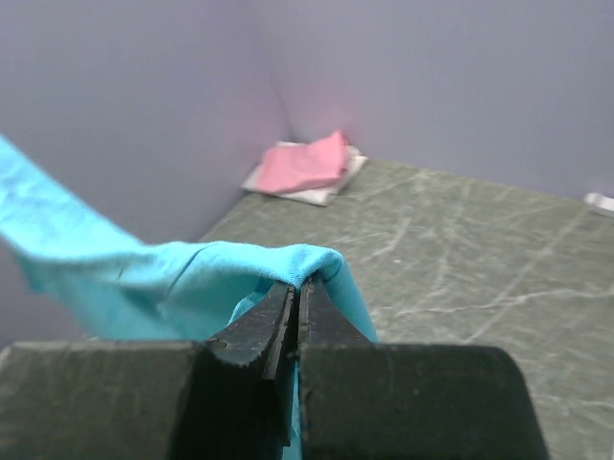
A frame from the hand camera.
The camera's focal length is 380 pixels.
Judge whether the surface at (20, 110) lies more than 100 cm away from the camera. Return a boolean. False
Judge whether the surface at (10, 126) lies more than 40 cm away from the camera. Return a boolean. True
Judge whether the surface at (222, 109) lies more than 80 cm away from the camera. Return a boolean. True
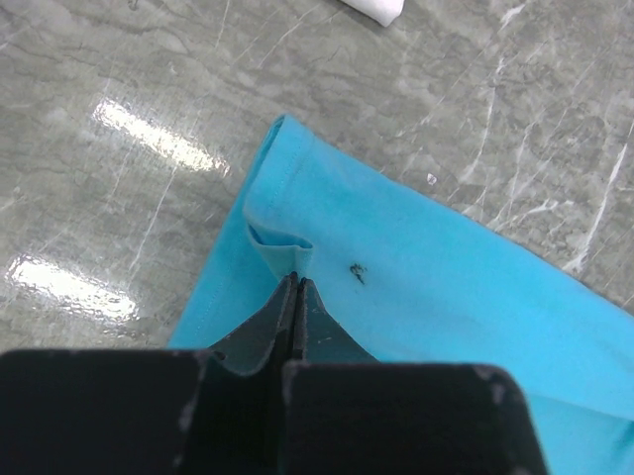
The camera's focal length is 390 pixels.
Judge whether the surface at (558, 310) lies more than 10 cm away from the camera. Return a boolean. True
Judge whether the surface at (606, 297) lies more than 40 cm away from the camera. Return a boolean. False
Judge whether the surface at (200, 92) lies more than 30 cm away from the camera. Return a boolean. False
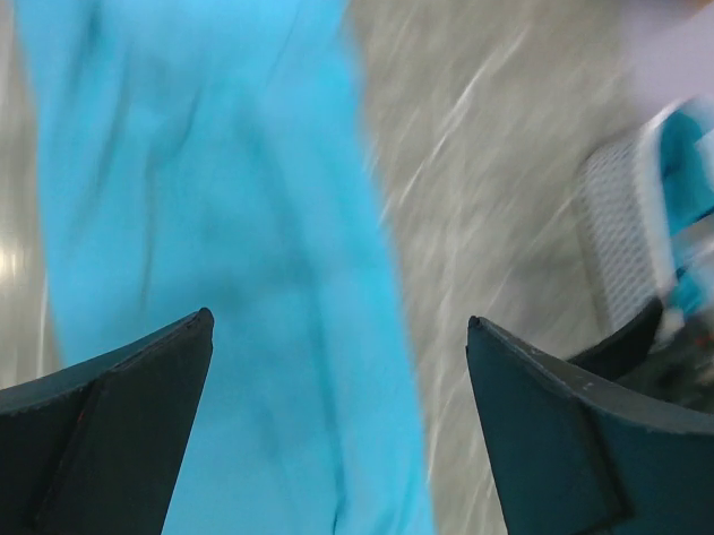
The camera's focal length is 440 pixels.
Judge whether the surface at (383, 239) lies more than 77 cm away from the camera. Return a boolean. False
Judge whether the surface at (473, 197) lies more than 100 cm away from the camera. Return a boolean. False
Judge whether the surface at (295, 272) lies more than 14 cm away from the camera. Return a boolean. True
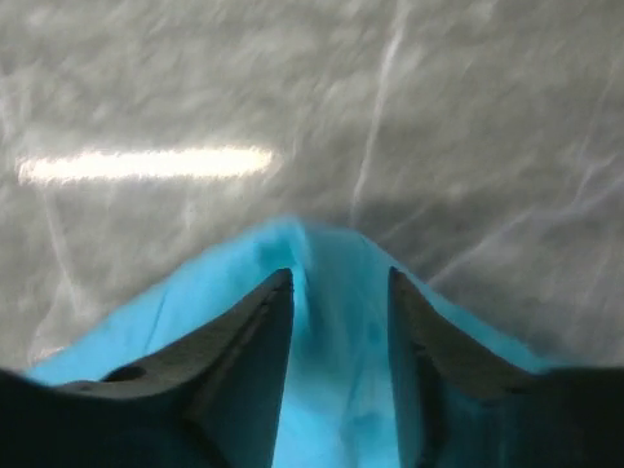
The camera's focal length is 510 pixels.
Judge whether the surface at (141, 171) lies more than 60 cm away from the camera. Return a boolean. False
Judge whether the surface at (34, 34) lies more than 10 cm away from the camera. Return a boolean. True
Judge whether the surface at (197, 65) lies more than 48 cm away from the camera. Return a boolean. False
